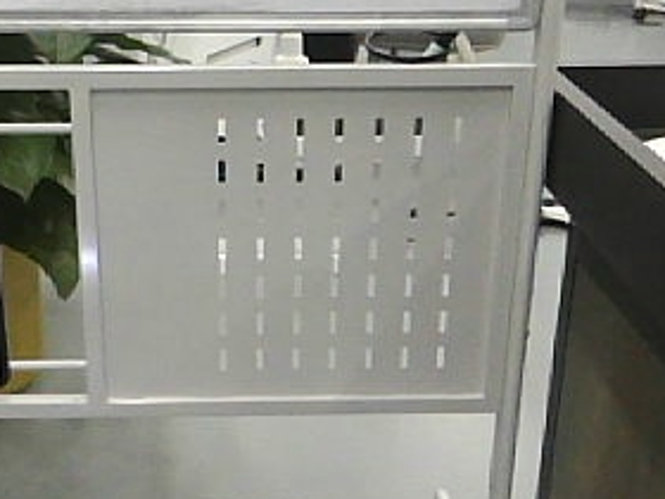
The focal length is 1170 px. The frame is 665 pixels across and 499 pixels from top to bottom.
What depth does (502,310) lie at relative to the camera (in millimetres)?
1243

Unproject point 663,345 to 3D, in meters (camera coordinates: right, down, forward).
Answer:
(0.274, 0.081, 1.002)

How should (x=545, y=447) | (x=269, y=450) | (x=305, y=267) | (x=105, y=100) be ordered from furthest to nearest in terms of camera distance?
(x=269, y=450), (x=545, y=447), (x=305, y=267), (x=105, y=100)

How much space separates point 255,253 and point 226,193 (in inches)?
2.79

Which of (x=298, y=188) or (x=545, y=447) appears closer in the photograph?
(x=298, y=188)

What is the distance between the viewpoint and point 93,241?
1.19 meters

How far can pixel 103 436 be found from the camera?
1966 millimetres

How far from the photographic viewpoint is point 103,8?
110.5cm

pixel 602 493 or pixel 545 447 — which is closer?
pixel 602 493

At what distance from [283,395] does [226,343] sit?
0.09m

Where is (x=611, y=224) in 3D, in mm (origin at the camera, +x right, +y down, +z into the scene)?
(237, -20, 1029)

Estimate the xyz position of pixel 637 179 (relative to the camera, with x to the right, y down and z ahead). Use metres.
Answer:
(0.242, -0.055, 0.967)

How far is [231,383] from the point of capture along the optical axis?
126.2 cm

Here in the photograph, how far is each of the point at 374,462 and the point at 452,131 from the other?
34.17 inches

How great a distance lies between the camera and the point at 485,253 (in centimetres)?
123.0

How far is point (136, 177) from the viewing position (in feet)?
3.83

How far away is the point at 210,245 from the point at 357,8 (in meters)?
0.28

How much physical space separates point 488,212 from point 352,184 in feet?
0.47

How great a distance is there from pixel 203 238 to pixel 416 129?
241mm

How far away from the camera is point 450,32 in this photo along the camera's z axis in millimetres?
1148

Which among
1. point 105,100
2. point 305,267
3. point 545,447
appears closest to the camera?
point 105,100

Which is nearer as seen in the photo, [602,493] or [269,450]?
[602,493]

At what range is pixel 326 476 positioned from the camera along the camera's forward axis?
73.53 inches
